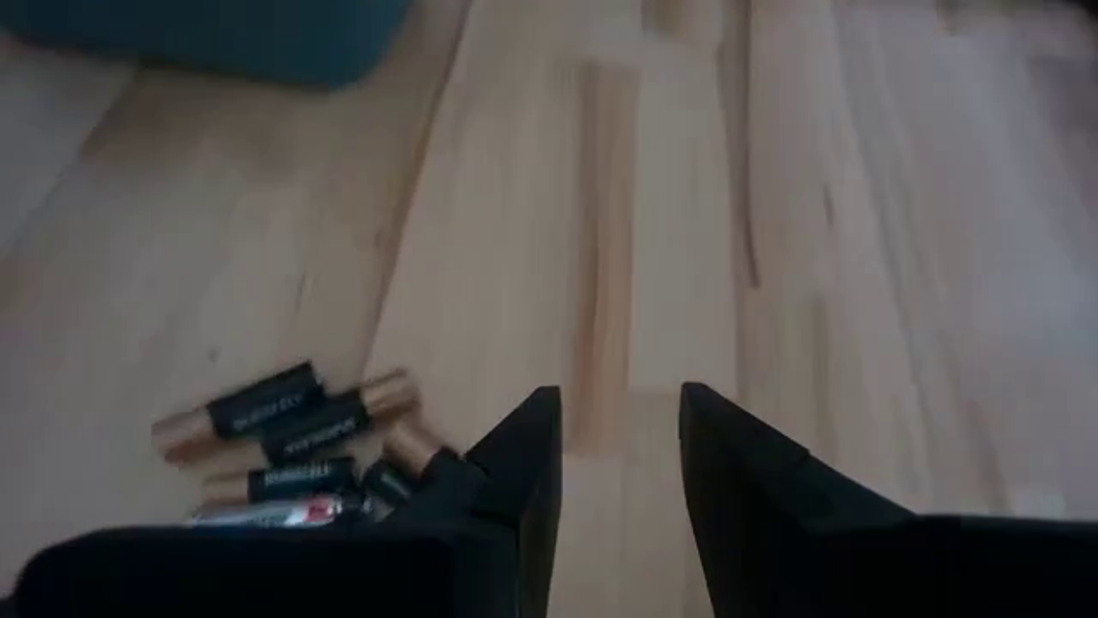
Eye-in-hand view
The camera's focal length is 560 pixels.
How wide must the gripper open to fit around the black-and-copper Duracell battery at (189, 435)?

13 mm

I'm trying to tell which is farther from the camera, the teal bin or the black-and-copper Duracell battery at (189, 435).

The teal bin

